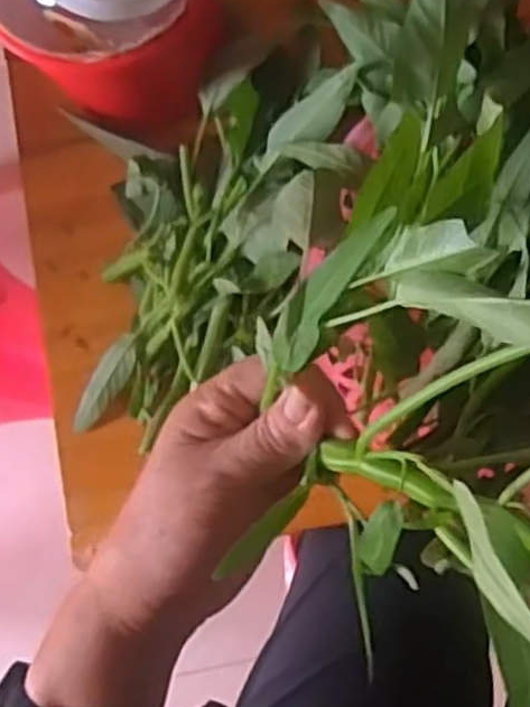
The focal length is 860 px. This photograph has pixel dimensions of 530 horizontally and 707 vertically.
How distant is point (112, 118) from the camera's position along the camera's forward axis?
1.737 ft

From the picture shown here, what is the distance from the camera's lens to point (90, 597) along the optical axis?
0.355m

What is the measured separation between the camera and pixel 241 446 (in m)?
0.339

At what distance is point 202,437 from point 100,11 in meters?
0.230

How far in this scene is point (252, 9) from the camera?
55.5 cm

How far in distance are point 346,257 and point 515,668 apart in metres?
0.143

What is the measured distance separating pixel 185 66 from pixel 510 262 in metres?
0.213

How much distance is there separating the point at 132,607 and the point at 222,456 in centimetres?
7.0

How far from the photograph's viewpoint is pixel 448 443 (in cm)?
39.4

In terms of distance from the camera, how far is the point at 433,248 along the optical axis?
25.8 cm

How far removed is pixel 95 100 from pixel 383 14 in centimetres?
17.5

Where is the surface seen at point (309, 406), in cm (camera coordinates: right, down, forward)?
(1.8, 2.0, 32.7)

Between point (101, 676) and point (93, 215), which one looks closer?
point (101, 676)

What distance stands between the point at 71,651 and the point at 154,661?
1.44 inches

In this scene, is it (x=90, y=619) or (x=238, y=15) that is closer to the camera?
(x=90, y=619)

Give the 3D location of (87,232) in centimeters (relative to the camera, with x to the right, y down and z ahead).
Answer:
(-10.8, -7.6, 55.5)

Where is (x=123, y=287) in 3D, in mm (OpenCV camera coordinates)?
(-86, -41, 553)

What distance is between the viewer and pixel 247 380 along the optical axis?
1.166 ft

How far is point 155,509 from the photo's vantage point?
0.346 m

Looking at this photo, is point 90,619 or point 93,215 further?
point 93,215

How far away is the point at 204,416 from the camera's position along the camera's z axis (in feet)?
1.153
